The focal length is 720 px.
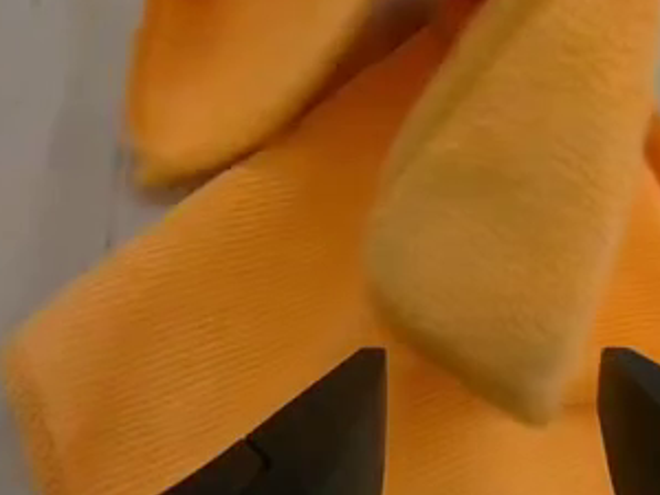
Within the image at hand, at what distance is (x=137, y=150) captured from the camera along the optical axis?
0.662ft

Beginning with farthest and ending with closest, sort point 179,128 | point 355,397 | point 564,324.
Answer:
point 179,128 > point 564,324 > point 355,397

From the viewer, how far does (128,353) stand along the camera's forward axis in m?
0.171

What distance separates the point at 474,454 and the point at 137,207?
0.108 meters

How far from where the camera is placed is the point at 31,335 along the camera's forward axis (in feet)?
0.549

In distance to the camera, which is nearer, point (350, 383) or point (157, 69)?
point (350, 383)

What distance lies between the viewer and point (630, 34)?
3.93 inches

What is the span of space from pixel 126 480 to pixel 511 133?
11.1 centimetres

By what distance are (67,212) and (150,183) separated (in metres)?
0.022

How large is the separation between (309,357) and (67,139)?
0.089m

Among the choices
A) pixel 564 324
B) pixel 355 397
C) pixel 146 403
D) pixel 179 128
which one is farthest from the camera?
pixel 179 128

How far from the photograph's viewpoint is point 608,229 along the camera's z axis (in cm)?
10.7

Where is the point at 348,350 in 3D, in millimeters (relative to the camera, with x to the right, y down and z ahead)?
(5, 27, 186)

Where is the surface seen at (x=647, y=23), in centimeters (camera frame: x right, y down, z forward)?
(4.7, -3.3, 10.0)

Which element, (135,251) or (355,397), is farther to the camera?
(135,251)

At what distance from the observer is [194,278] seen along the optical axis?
18.2 centimetres

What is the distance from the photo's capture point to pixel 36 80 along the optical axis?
21.2cm

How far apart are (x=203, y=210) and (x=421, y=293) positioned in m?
0.090

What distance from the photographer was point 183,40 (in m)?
0.209

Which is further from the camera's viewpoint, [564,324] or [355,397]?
[564,324]

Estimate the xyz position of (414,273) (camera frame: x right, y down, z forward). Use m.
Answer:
(0.014, 0.004, 0.115)

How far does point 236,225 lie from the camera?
19.0 cm

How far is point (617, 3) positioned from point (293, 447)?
0.076 meters
